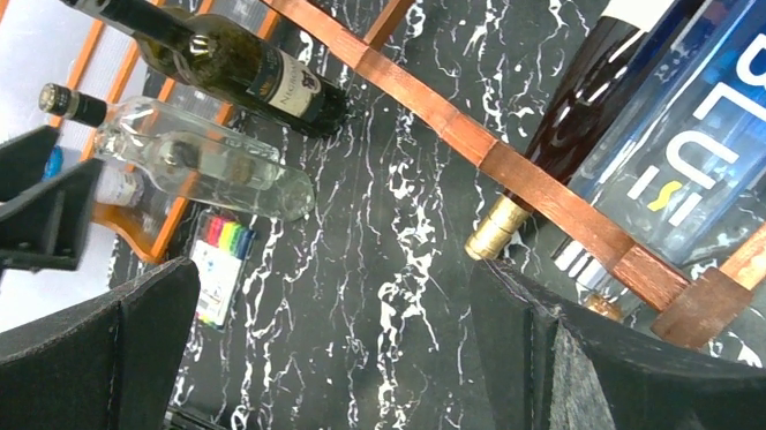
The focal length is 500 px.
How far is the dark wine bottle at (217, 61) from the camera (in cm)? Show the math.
True size ≈ 7.4 cm
Endpoints: (203, 91), (236, 23)
Size in the image = √((236 − 203)² + (91 − 23)²) = 76 px
Depth = focal length × true size ÷ size in the image = 500 × 7.4 ÷ 76 = 48.7 cm
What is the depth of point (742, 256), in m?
0.171
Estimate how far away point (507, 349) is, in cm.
11.6
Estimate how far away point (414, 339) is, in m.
0.510
